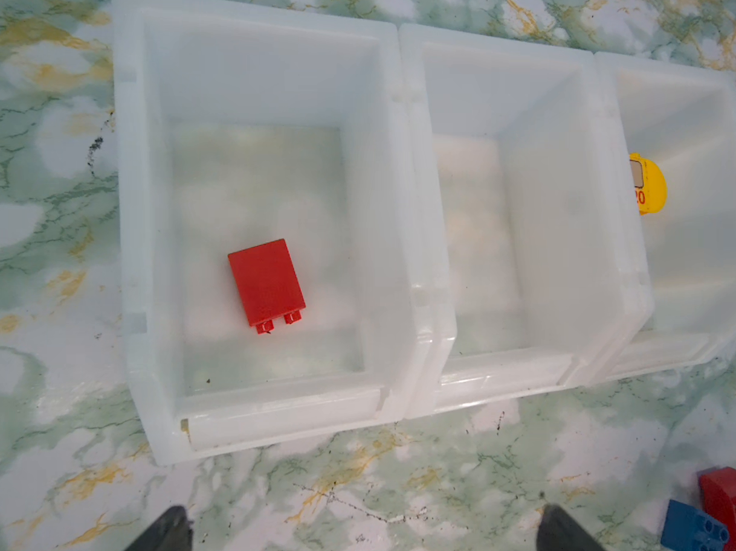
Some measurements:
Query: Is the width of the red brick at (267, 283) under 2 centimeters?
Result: No
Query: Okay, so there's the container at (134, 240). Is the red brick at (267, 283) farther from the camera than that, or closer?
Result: Farther
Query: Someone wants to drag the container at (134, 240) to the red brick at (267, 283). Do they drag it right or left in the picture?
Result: Right
